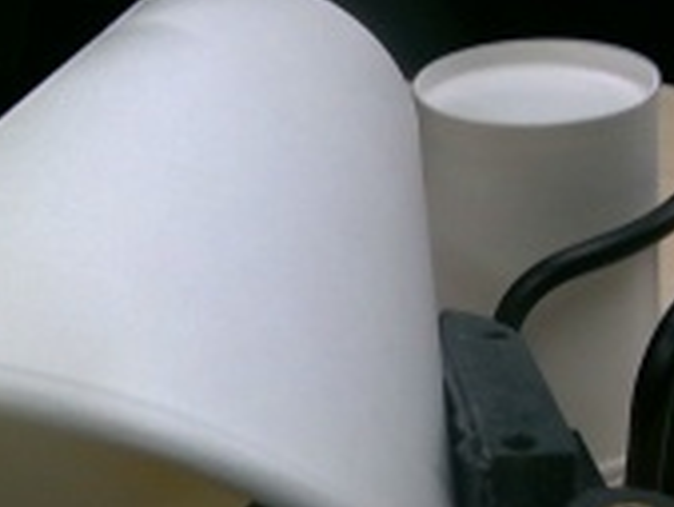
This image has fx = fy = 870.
how far apart pixel 632,361 and pixel 580,229
(a) 1.6 in
(b) 2.9 in
Answer:
(a)
Find the depth of pixel 588,129.
(a) 6.9 in
(b) 30.2 in
(c) 14.4 in
Answer:
(a)
distance from camera to pixel 572,281?
(a) 11.0 in
(b) 7.4 in
Answer:
(b)
